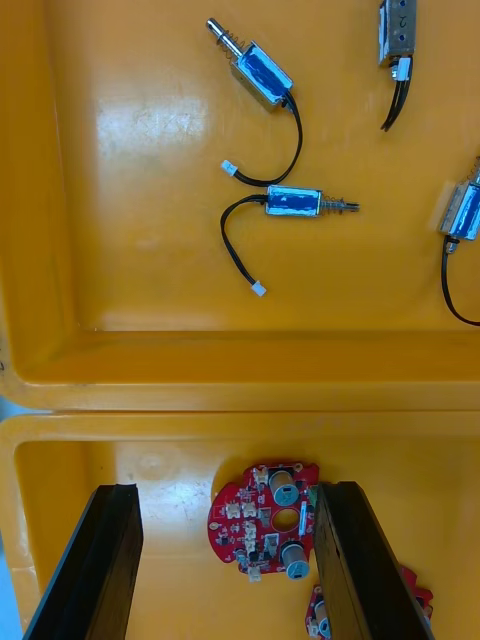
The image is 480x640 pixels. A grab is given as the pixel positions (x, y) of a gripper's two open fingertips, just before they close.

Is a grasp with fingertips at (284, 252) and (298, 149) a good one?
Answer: Yes

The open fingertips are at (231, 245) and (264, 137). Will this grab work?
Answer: No

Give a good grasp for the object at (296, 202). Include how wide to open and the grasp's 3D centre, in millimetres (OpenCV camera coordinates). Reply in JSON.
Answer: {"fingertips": [[275, 234], [281, 166]], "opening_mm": 37, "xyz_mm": [27, -62, 223]}

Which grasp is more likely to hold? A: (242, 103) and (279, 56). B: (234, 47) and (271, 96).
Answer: A

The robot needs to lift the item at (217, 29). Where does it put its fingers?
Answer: [[228, 100], [279, 43]]

